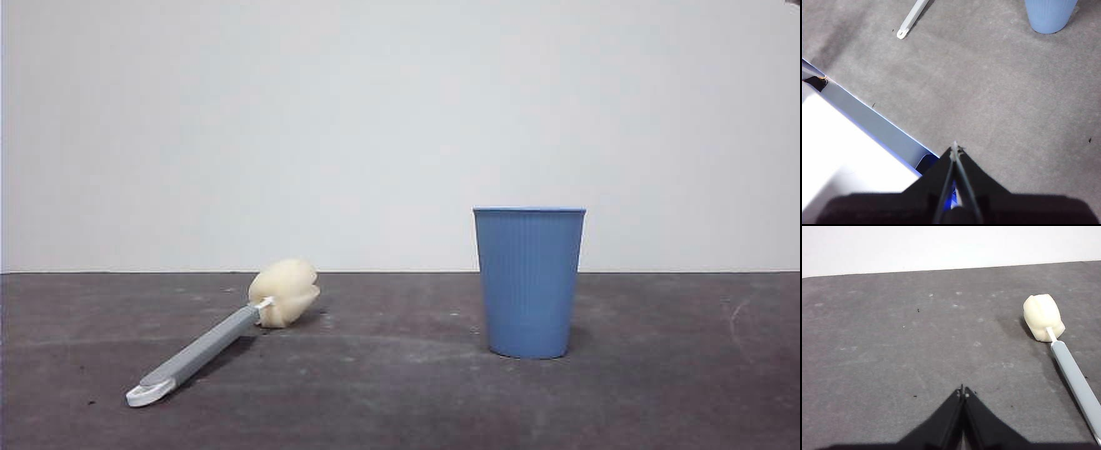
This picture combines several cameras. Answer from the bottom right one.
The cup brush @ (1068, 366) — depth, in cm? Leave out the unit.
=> 30.2
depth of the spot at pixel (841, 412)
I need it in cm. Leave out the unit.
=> 28.5
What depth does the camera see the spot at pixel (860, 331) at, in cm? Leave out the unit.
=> 44.7
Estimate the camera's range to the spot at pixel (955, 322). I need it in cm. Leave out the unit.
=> 46.5
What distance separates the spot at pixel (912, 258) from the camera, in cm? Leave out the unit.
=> 71.9
